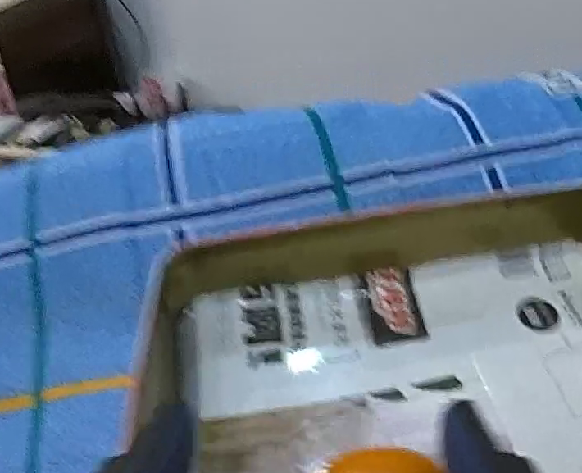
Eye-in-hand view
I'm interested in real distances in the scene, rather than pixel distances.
Checking: how far is point [570, 225] from point [161, 211]? -> Approx. 19.6cm.
Camera distance of point [106, 110]? -> Approx. 158.1cm.
I want to know how far point [462, 125] is from the camera. -> Approx. 24.5cm.
Would point [546, 29] be more than 50cm from the camera in this shot? Yes or no? -> Yes.
Estimate the distance from the camera to point [161, 211]. -> Approx. 23.9cm.
